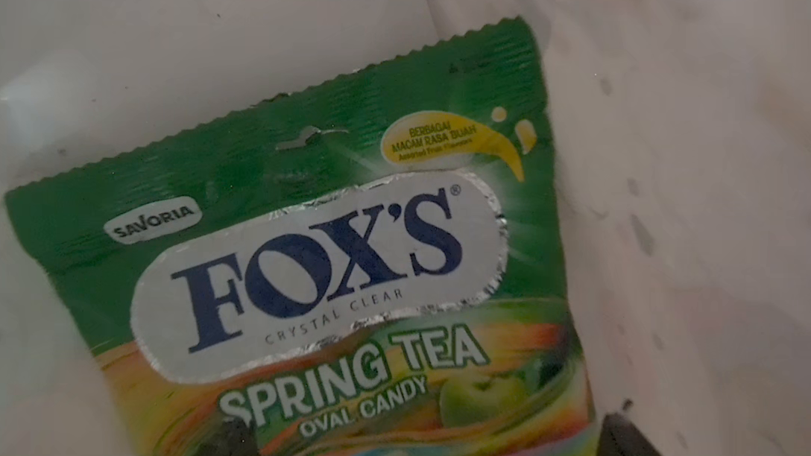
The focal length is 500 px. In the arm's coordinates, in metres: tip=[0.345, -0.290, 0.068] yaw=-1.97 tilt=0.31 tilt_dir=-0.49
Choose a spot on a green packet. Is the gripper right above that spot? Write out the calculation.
Green packet: pixel (305, 268)
Where the gripper would land: (411, 349)
Offset right in the image ≈ -0.027 m
Offset up in the image ≈ 0.020 m
Image right, in the arm's axes = (cos(yaw), sin(yaw)) = (cos(-1.97), sin(-1.97)) = (-0.389, -0.921)
Image up, in the arm's axes = (-sin(yaw), cos(yaw)) = (0.921, -0.389)
Move = offset right × image right + offset up × image up = -0.027 × (-0.389, -0.921) + 0.020 × (0.921, -0.389) = (0.029, 0.017) m
Target = tip + move = (0.345, -0.290) + (0.029, 0.017) = (0.374, -0.273) m
Distance to move = √(0.029² + 0.017²) = 0.034 m
Lined up (within 0.02 m)? 0.034 ≥ 0.02, so no
